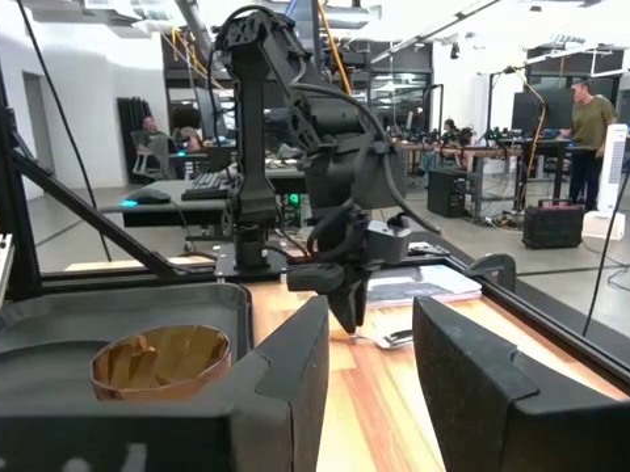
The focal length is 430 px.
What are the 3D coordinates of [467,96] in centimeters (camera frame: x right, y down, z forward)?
(200.4, -182.5, 544.4)

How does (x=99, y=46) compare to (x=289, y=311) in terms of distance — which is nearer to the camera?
(x=289, y=311)

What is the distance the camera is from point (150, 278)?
2.363ft

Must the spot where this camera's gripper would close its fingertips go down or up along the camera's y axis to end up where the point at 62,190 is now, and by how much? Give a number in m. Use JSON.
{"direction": "up", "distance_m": 0.088}

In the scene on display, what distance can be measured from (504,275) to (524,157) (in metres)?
4.16

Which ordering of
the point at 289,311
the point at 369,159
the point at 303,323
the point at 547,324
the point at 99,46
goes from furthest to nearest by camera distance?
the point at 99,46
the point at 289,311
the point at 547,324
the point at 369,159
the point at 303,323

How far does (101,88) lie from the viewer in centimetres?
504.7

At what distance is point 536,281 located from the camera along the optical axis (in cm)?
305.9

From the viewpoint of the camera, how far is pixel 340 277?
18.73 inches

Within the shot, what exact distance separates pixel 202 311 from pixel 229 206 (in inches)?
7.51

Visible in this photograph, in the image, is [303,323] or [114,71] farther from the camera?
[114,71]

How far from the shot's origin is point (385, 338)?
0.52 metres

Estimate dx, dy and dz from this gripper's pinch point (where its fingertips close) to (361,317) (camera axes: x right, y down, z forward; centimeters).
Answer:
(4.3, 8.3, 42.0)

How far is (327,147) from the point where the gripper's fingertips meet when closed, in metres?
0.37

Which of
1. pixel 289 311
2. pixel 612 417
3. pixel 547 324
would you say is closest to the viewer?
pixel 612 417

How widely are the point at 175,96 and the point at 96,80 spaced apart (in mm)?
901

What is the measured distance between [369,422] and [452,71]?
576.7 cm

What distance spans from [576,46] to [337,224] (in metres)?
6.09

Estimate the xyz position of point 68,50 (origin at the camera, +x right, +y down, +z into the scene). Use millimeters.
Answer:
(-2789, -2112, 4942)

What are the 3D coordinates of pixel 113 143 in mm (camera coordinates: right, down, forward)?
(-2387, -1100, 5159)

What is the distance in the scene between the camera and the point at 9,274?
64.7 cm

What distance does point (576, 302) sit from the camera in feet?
8.78

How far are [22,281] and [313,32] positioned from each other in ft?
2.82

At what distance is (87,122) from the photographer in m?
5.11

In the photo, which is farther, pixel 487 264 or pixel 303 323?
pixel 487 264

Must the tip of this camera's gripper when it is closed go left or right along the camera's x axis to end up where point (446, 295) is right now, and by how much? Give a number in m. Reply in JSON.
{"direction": "right", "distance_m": 0.195}

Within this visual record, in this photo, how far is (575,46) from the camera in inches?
200.09
